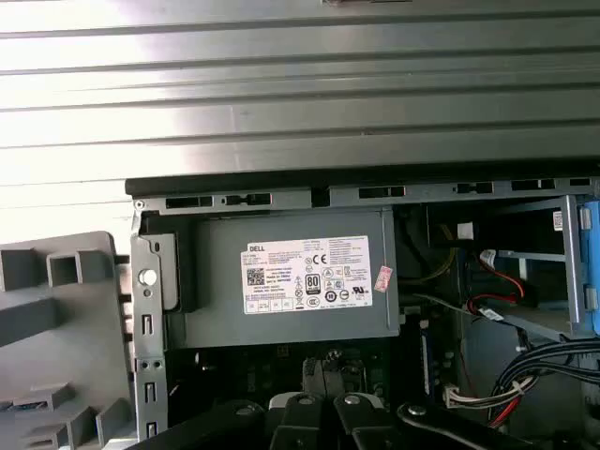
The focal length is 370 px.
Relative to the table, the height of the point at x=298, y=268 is 15.1 centimetres.
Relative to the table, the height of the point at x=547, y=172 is 16.0 centimetres.
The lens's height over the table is 37.6 centimetres.
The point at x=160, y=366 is 16.5 centimetres above the table.
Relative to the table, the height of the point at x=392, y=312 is 15.1 centimetres.
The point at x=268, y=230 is 15.2 centimetres above the table.
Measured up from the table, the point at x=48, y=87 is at 0.0 centimetres.
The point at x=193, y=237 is 15.6 centimetres above the table.
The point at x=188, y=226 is 16.0 centimetres above the table.
